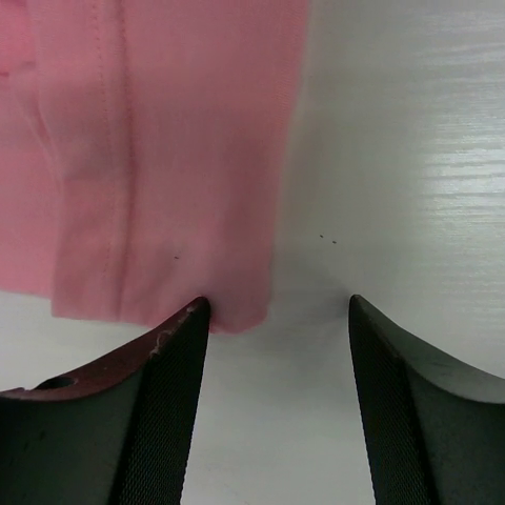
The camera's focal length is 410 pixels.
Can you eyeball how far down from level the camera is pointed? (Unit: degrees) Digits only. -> 63
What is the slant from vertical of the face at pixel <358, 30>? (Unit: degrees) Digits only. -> 90
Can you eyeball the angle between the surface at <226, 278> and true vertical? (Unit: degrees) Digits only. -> 85
